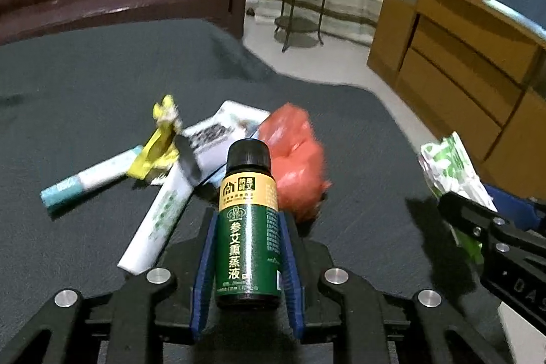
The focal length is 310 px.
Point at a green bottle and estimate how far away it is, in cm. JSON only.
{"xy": [248, 240], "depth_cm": 10.1}
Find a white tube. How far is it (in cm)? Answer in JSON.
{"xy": [160, 225], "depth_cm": 17.0}
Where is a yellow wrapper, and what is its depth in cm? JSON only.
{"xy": [160, 145], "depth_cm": 21.5}
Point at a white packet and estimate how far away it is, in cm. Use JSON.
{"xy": [219, 140], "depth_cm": 21.0}
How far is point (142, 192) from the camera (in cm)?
20.0
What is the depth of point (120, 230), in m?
0.175
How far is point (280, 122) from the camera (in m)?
0.203
